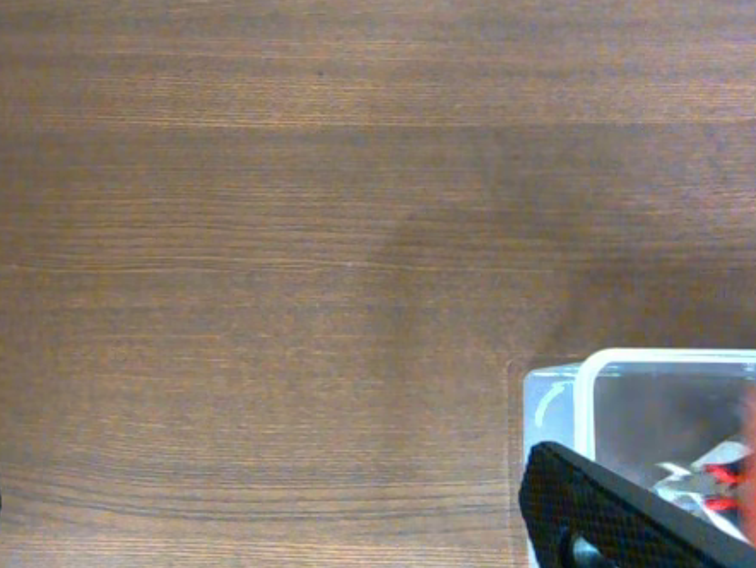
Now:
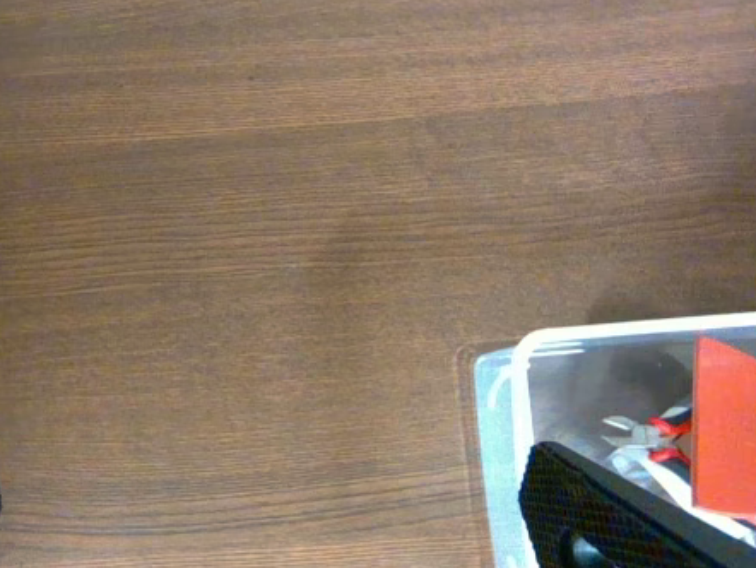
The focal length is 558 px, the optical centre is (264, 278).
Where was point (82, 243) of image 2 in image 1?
[139, 224]
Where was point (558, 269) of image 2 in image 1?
[616, 291]
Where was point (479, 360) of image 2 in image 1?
[529, 375]
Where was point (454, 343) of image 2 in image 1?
[504, 355]
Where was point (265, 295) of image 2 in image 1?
[318, 291]
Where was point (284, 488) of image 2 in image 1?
[322, 485]
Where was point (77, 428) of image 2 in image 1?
[120, 406]
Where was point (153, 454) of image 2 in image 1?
[193, 439]
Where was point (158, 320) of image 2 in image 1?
[209, 307]
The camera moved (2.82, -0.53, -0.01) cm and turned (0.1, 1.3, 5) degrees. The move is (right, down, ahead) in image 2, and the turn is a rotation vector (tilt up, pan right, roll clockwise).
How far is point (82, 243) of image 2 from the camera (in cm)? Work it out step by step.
Same point in image 1: (139, 224)
Lens distortion: small
Without the rotation = (139, 224) rotated by (-0.1, -1.3, -5) degrees = (121, 236)
Parallax in x = 121 - 82 = 39 px
Pixels from centre = 121 - 264 = -143 px
Depth = (focal length · move right - pixels from centre · move ahead) / parallax = (558 · 2.82 - (-143) · (-0.01)) / 39 = (1573.56 - 1.43) / 39 = 1572.13 / 39 = 40.3 cm
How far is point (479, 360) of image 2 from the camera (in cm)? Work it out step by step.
Same point in image 1: (529, 375)
Lens distortion: small
Without the rotation = (529, 375) rotated by (-0.1, -1.3, -5) degrees = (521, 352)
Parallax in x = 521 - 479 = 42 px
Pixels from centre = 521 - 264 = 257 px
Depth = (focal length · move right - pixels from centre · move ahead) / parallax = (558 · 2.82 - 257 · (-0.01)) / 42 = (1573.56 - (-2.57)) / 42 = 1576.13 / 42 = 37.5 cm
